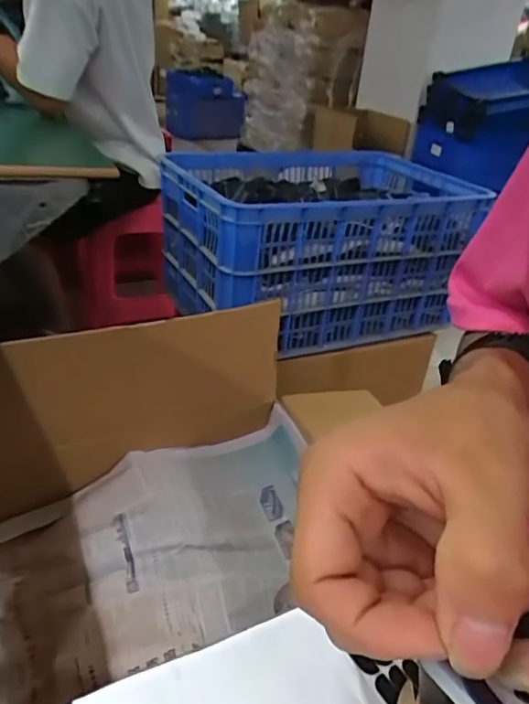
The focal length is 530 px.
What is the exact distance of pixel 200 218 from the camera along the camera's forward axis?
0.95m

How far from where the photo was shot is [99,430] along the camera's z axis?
31.12 inches

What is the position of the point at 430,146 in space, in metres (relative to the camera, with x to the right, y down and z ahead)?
(0.798, -0.987, 2.545)

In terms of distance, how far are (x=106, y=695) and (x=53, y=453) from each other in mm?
623

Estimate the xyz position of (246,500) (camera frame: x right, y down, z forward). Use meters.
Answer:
(-0.028, 0.231, 0.823)

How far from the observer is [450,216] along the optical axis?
996 mm

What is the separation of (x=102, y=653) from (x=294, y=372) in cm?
55.4

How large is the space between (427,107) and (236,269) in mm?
2174

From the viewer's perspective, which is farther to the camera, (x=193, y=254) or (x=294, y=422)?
(x=193, y=254)

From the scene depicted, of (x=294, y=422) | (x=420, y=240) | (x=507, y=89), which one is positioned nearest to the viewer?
(x=294, y=422)

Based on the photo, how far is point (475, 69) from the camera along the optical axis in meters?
2.46

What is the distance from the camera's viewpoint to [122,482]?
0.78 m

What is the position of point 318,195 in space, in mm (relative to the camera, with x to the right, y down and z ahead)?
(114, -329, 1109)

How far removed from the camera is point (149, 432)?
83.3 centimetres

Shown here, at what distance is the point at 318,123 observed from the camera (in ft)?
8.92

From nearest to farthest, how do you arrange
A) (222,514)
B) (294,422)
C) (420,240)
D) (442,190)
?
(222,514) → (294,422) → (420,240) → (442,190)

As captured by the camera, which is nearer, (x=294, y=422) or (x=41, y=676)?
(x=41, y=676)

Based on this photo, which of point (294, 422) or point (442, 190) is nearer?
point (294, 422)

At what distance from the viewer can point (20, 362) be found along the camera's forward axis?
0.68 m

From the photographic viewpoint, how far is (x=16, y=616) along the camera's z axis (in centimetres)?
64.0

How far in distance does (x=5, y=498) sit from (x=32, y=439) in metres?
0.10

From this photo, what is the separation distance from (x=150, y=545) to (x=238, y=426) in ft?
0.83

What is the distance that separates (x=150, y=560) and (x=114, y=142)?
1.32 meters
